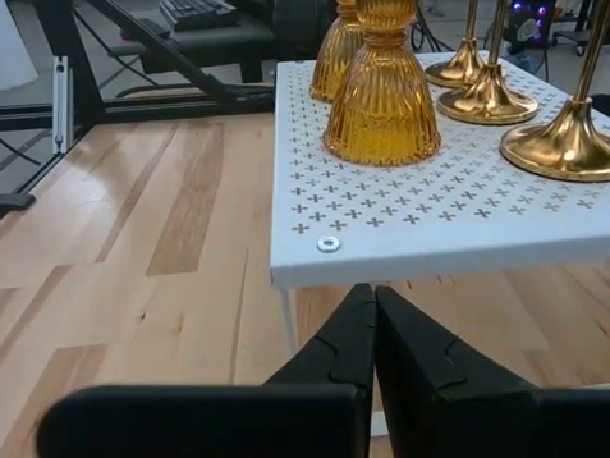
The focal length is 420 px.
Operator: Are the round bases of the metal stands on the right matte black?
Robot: No, the round bases of the metal stands are shiny gold.
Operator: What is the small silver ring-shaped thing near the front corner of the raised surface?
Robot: It looks like a metal washer.
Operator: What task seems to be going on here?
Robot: The gripper may be arranging or picking up decorative items on a raised stand, though it isn't holding anything that can be seen.
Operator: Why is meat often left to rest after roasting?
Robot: Resting lets the juices settle back through the meat, so less runs out when it's cut.
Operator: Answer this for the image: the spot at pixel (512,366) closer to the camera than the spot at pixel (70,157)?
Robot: yes
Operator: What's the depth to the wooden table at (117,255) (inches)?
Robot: 15.9 in
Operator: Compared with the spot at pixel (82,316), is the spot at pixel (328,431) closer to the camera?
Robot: yes
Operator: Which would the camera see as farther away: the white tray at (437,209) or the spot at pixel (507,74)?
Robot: the spot at pixel (507,74)
